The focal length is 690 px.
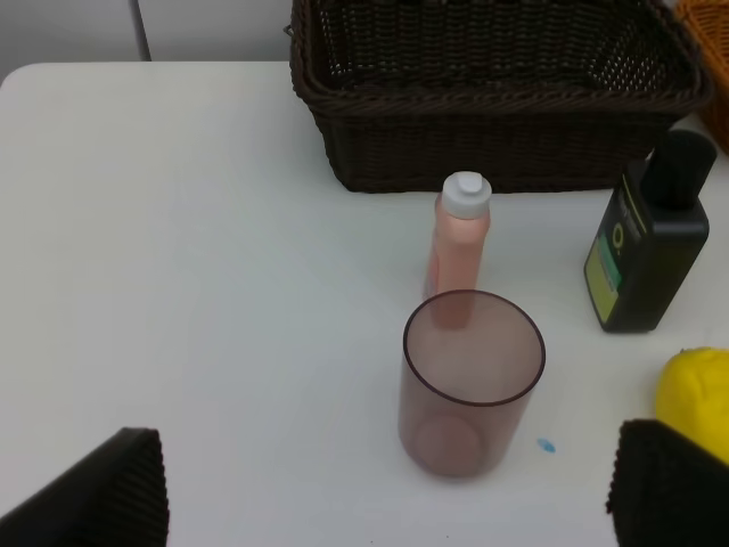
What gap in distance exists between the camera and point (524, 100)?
1.557 ft

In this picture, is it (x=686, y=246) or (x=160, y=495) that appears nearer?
(x=160, y=495)

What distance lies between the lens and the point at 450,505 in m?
0.395

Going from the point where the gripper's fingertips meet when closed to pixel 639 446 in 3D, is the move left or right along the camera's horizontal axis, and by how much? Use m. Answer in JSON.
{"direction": "right", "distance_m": 0.040}

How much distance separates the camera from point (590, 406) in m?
0.440

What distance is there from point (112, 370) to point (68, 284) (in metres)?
0.085

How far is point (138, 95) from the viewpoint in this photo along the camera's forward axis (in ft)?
2.111

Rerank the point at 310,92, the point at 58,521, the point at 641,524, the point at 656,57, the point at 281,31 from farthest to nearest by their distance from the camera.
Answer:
the point at 281,31 > the point at 656,57 > the point at 310,92 > the point at 641,524 > the point at 58,521

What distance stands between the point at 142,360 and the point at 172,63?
0.352m

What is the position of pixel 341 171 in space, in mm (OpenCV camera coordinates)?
(-24, -85, 550)

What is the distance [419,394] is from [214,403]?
151 mm

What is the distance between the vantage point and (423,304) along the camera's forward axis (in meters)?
0.354

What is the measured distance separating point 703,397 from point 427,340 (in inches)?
6.00

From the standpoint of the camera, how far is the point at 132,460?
0.342 feet

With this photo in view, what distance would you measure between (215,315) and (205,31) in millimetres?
373

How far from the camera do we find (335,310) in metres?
0.484

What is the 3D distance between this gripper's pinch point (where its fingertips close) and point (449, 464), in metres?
0.274

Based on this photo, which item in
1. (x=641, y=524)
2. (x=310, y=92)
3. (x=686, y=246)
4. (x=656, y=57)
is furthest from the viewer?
(x=656, y=57)

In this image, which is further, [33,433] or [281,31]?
[281,31]

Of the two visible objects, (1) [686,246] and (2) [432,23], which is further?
(2) [432,23]

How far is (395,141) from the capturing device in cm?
51.0

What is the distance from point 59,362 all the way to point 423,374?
0.799 feet

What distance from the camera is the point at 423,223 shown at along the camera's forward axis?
0.543 metres

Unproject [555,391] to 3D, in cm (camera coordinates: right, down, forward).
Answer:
(11.9, 7.3, 44.7)

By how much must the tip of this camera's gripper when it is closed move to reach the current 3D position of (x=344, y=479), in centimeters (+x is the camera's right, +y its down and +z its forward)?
(-1.9, 8.7, 27.9)

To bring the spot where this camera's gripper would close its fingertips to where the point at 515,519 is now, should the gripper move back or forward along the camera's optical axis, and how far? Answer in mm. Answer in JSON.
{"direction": "forward", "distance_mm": 268}

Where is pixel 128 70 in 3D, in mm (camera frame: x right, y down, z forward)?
(-233, -200, 670)
